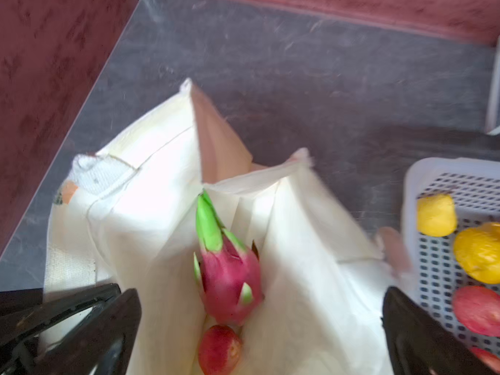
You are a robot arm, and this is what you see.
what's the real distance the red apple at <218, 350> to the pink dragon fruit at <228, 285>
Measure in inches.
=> Estimated: 3.4 in.
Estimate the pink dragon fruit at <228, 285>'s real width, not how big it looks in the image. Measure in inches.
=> Best guess: 3.0 in.
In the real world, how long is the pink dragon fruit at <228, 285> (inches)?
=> About 6.3 in, I think.
